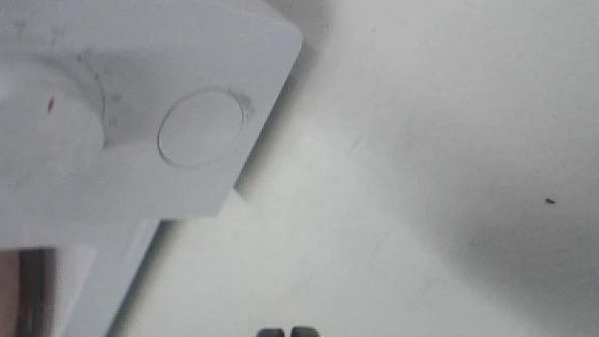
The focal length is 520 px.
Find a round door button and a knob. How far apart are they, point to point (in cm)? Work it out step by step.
Round door button: at (200, 129), depth ≈ 19.2 cm
Knob: at (19, 131), depth ≈ 13.6 cm
Difference in the image plane ≈ 3.9 cm
Depth difference = 19.2 − 13.6 = 5.6 cm
Distance = √(difference in the image plane² + depth difference²) = √(3.9² + 5.6²) = 6.8 cm
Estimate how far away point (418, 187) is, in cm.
17.9
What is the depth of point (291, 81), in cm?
22.1
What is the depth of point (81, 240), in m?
0.199
